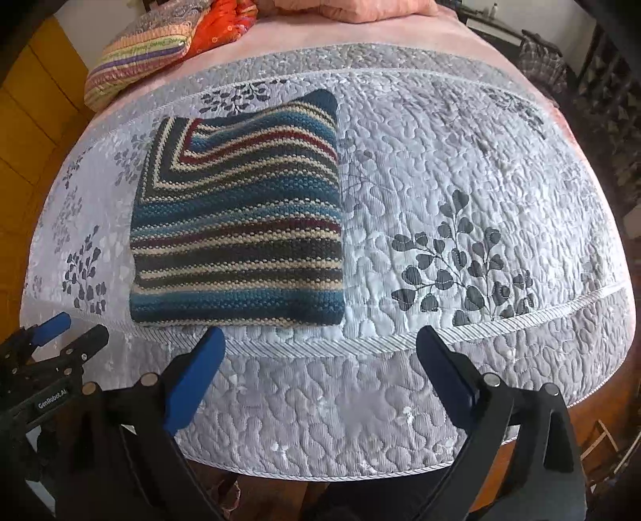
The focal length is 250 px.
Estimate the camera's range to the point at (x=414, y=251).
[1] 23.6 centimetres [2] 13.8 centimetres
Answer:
[1]
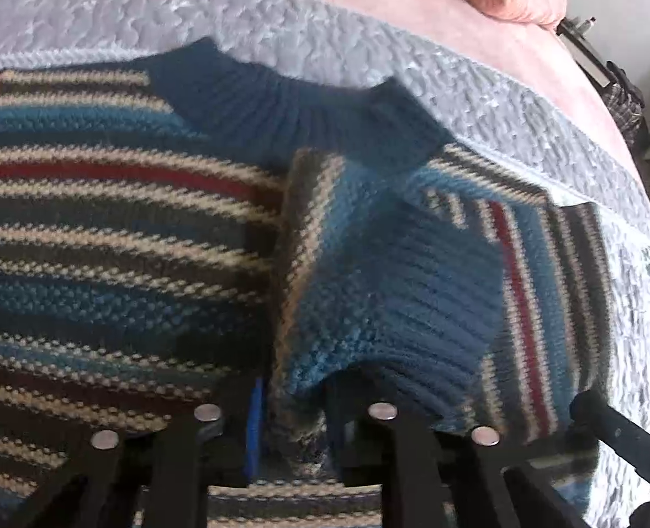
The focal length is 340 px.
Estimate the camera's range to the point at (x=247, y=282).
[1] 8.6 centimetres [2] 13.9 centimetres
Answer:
[2]
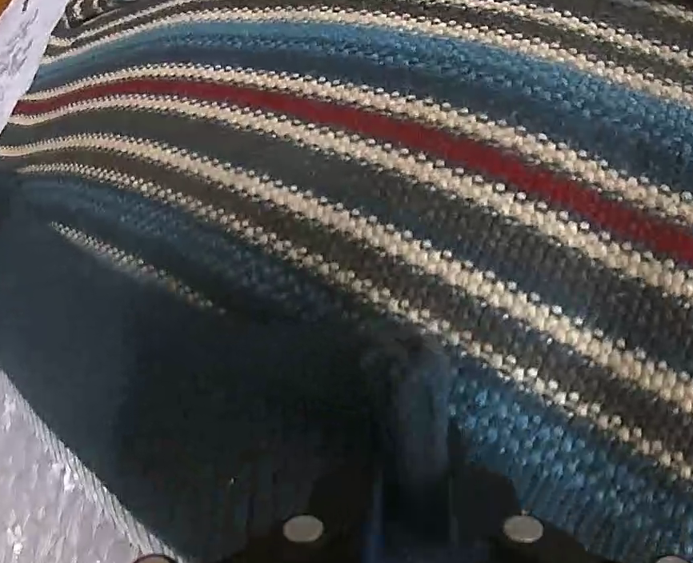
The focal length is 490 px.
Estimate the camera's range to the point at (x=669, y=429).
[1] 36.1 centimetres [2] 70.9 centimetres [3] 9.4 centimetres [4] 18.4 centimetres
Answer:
[3]
